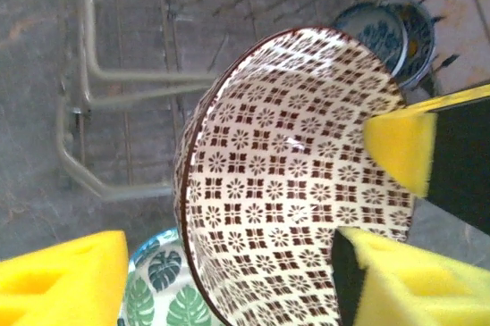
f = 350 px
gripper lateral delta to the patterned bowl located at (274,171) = right: 2.3 cm
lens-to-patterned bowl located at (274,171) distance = 17.4 cm
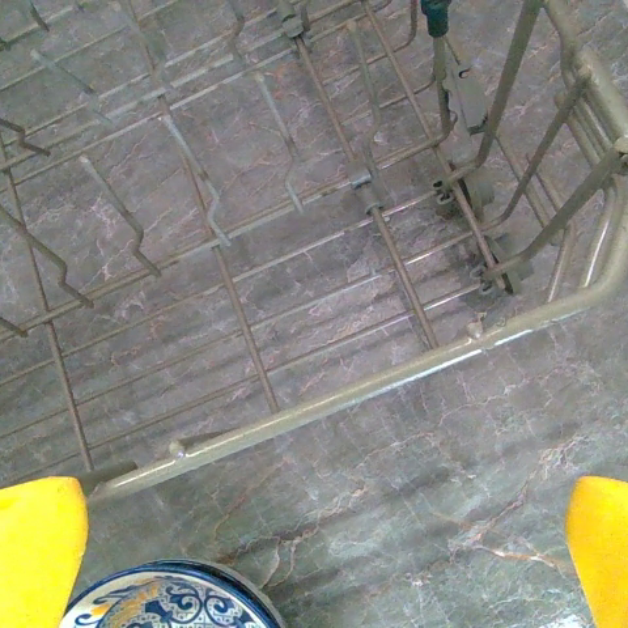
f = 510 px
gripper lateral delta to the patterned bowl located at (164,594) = left: 8.2 cm
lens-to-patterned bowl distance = 25.8 cm
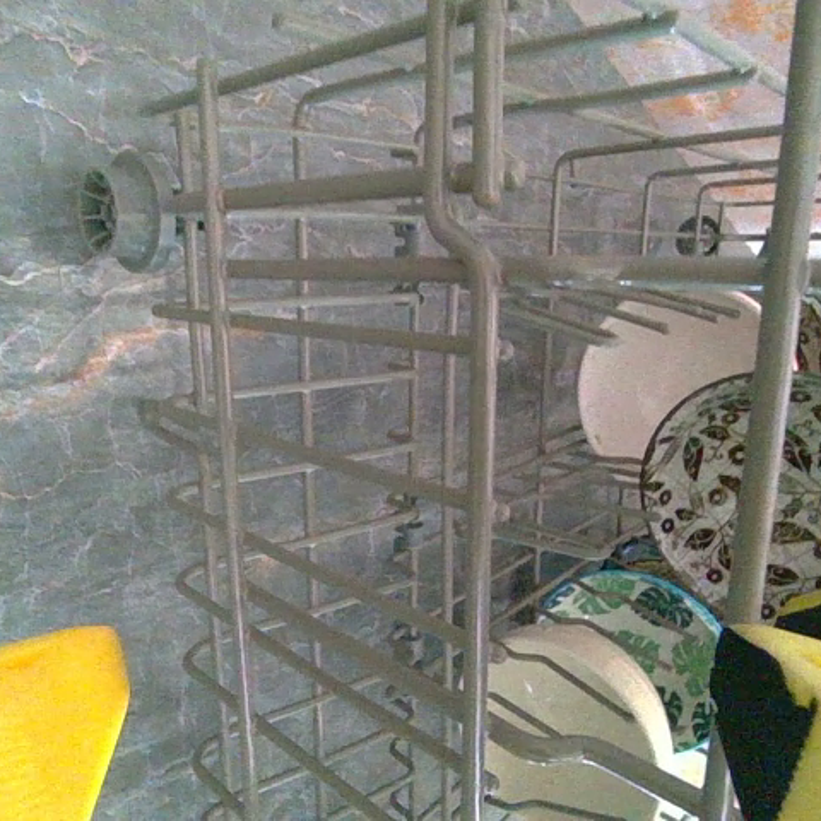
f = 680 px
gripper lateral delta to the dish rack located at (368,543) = left: 2.4 cm
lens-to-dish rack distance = 33.8 cm
